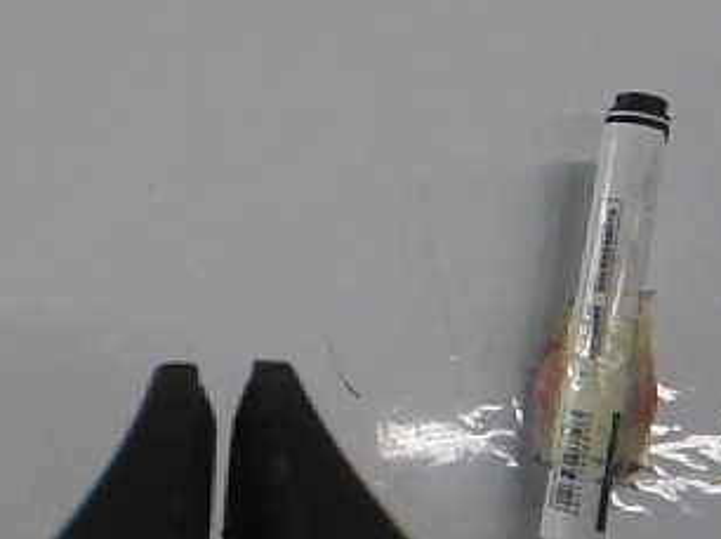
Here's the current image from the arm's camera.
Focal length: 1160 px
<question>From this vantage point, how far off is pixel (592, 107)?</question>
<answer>33.2 centimetres.</answer>
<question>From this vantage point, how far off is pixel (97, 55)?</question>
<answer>32.4 centimetres.</answer>
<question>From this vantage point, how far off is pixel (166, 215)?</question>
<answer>31.9 centimetres.</answer>
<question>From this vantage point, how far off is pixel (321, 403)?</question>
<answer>31.4 centimetres.</answer>
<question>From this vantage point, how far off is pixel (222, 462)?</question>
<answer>23.1 centimetres.</answer>
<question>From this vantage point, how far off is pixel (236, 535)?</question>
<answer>10.4 centimetres.</answer>
